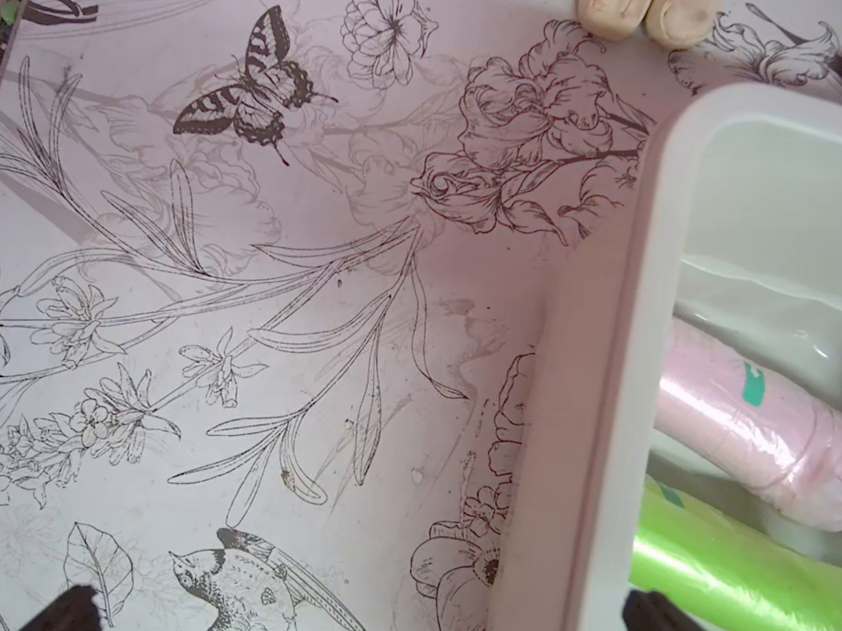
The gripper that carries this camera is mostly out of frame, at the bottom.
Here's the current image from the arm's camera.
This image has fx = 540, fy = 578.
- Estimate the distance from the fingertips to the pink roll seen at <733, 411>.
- 23.1cm.
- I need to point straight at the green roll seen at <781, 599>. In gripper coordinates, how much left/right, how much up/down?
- Right by 18.3cm, down by 12.3cm.
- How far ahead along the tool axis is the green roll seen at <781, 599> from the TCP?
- 9.7cm.
